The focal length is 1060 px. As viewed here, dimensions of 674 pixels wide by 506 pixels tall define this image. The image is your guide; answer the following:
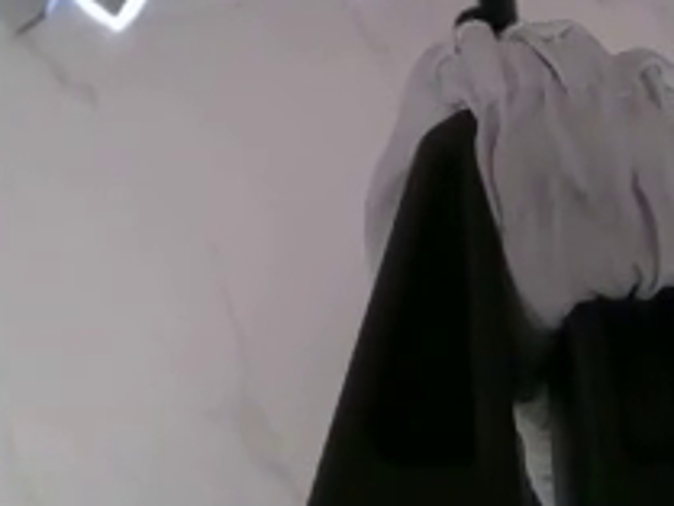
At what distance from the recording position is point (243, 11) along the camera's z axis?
60.41 inches

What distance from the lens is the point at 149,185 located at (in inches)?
57.51

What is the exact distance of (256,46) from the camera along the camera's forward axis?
4.942 feet

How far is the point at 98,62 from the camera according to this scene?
1.563m

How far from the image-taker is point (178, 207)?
1.436m

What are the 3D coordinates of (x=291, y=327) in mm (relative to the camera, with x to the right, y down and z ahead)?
(-53, 91, 1331)

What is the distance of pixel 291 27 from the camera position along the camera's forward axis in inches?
59.23

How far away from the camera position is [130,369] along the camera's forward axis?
1.360 meters

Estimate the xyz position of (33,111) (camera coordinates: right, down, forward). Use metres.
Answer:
(-0.440, -0.210, 1.556)

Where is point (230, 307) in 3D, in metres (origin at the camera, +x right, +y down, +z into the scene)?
(-0.132, 0.068, 1.360)

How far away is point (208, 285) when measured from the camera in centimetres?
138.0

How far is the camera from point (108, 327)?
4.567ft
